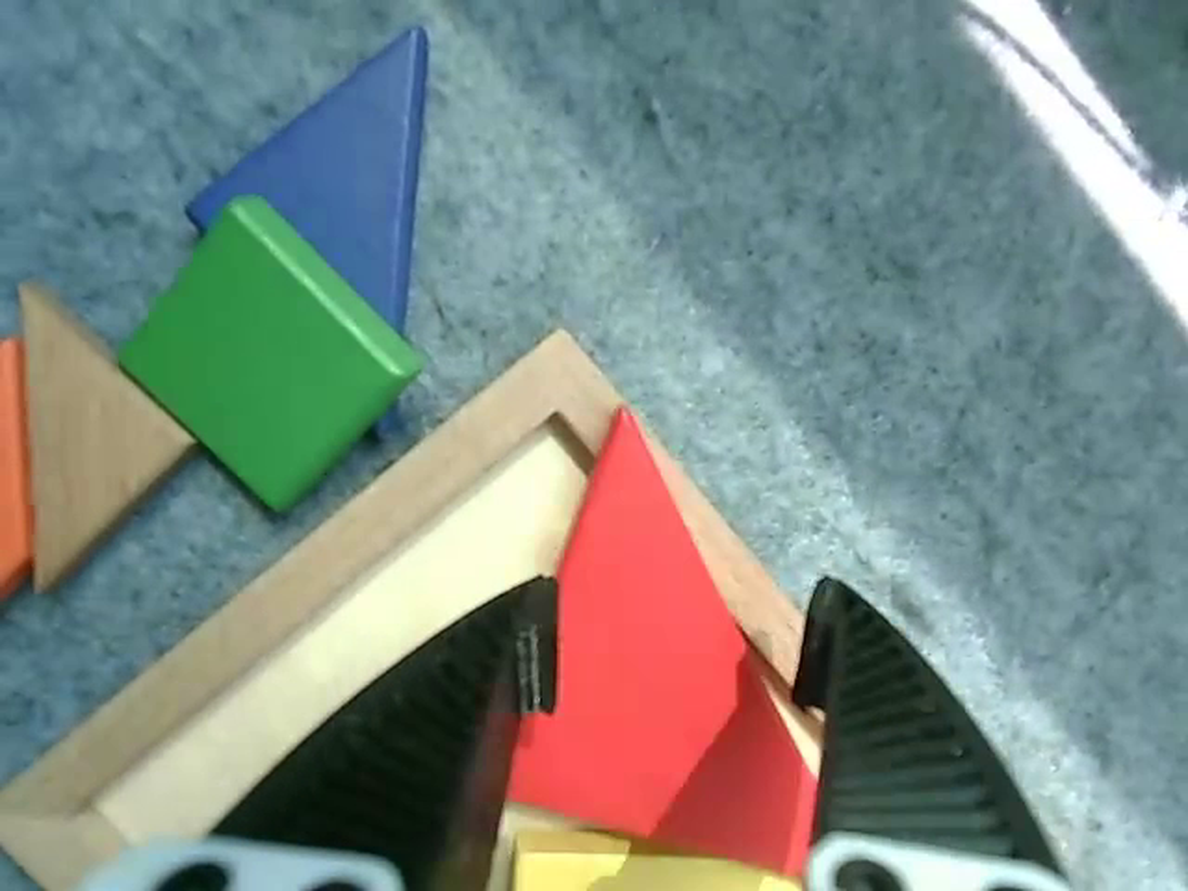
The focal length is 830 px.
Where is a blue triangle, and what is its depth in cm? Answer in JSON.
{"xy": [335, 156], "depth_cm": 13.1}
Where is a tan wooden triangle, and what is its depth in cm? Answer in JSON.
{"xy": [86, 437], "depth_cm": 12.9}
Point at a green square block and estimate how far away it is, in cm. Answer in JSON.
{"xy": [271, 353], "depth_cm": 12.4}
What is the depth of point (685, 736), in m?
0.14
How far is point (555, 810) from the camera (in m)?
0.14
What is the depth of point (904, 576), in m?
0.16
